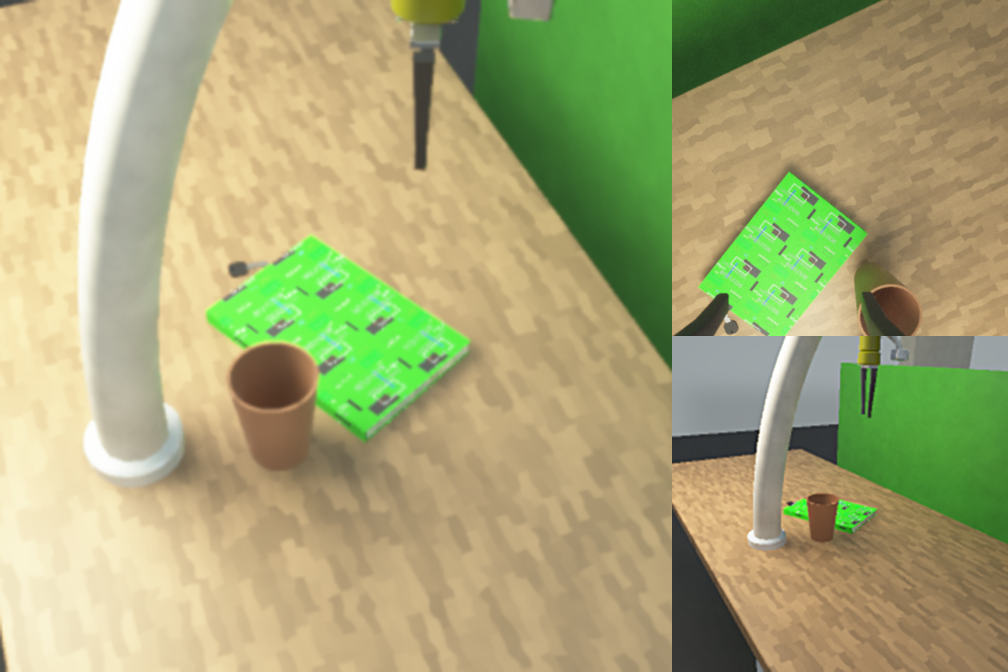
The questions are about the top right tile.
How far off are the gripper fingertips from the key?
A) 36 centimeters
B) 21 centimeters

A

